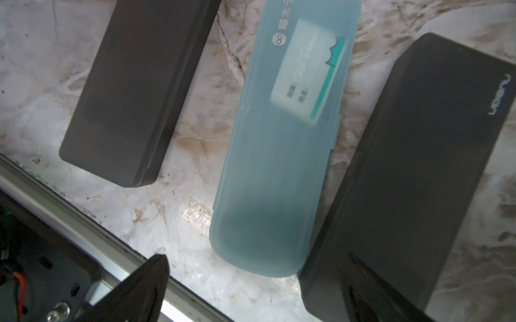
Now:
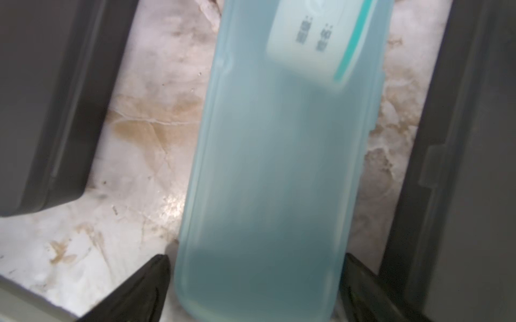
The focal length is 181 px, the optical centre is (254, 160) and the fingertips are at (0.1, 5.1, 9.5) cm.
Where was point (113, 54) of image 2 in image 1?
[181, 99]
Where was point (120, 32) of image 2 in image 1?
[186, 86]
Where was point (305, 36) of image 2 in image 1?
[292, 94]
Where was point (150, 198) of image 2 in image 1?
[195, 186]
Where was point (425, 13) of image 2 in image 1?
[375, 75]
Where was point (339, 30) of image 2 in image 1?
[312, 90]
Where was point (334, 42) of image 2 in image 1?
[309, 97]
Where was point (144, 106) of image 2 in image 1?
[195, 129]
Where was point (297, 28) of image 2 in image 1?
[287, 89]
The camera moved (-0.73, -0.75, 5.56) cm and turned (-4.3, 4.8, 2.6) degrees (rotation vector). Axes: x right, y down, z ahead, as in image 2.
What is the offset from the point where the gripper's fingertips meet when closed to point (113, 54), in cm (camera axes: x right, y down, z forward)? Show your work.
In image 1: (181, 99)
Lens distortion: small
Corrected for the turn = (181, 99) rotated by (4.3, -4.8, -2.6) degrees = (157, 85)
Disparity in x = 157 − 113 = 44 px
Pixels from centre = 157 − 254 = -97 px
Depth = (focal length × move right − pixels from centre × move ahead) ÷ disparity = (181 × (-0.73) − (-97) × 5.56) ÷ 44 = (-132.13 − (-539.32)) ÷ 44 = 407.19 ÷ 44 = 9.3 cm
Right of the camera ≈ -7.2 cm
Down from the camera ≈ -5.1 cm
Offset = (right, down, depth) − fingertips = (-7.2, -5.1, 9.3) − (0.1, 5.1, 9.5) = (-7.3, -10.2, -0.2) cm
Would the fingertips close on that exact spot? no
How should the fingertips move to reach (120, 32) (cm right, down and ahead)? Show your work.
In image 1: (186, 86)
Lens distortion: small
Corrected for the turn = (186, 86) rotated by (4.3, -4.8, -2.6) degrees = (161, 70)
Disparity in x = 161 − 120 = 41 px
Pixels from centre = 161 − 254 = -93 px
Depth = (focal length × move right − pixels from centre × move ahead) ÷ disparity = (181 × (-0.73) − (-93) × 5.56) ÷ 41 = (-132.13 − (-517.08)) ÷ 41 = 384.95 ÷ 41 = 9.4 cm
Right of the camera ≈ -7.0 cm
Down from the camera ≈ -6.2 cm
Offset = (right, down, depth) − fingertips = (-7.0, -6.2, 9.4) − (0.1, 5.1, 9.5) = (-7.1, -11.3, -0.1) cm
Would the fingertips close on that exact spot? no
